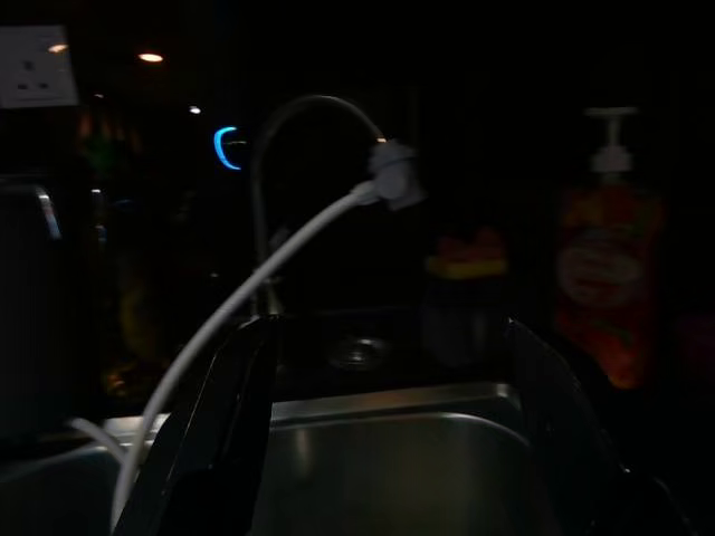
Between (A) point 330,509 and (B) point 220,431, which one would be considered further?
(A) point 330,509

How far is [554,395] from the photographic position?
83 mm

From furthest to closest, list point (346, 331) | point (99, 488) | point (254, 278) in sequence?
1. point (346, 331)
2. point (99, 488)
3. point (254, 278)

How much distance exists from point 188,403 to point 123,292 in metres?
0.44

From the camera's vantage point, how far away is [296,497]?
45.5 cm

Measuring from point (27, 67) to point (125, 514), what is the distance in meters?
0.58

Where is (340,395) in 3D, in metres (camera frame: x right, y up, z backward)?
(-0.019, -0.140, -0.479)

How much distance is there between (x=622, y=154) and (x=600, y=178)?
0.03m

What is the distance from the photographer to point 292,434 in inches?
17.85

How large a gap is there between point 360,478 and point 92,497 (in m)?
0.26

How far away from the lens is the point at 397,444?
1.517 ft

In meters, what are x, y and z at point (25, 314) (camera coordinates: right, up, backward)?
(-0.296, -0.044, -0.396)

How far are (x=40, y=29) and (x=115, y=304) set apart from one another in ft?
0.99

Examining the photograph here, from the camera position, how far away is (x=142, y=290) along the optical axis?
1.555ft

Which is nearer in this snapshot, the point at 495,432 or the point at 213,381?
the point at 213,381

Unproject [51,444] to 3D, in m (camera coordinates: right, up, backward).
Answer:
(-0.305, -0.180, -0.445)

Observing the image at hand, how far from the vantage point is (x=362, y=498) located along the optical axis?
0.46m

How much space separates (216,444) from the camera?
66mm

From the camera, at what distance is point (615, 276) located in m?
0.42

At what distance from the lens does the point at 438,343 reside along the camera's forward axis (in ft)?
1.73

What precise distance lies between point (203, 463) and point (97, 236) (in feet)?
1.49

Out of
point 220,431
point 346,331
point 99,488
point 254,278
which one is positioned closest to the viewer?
point 220,431

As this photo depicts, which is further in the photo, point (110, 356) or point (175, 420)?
point (110, 356)
